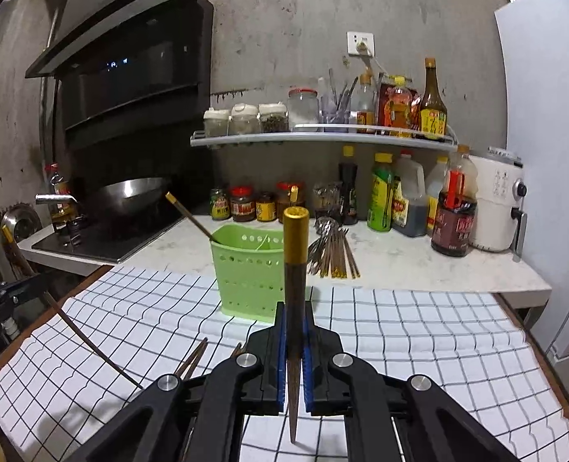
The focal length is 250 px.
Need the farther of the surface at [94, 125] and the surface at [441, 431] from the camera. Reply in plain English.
That's the surface at [94, 125].
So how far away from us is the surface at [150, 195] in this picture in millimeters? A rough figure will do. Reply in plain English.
The surface at [150, 195] sits about 740 millimetres away.
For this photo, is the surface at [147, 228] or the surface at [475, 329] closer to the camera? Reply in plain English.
The surface at [475, 329], by the look of it.
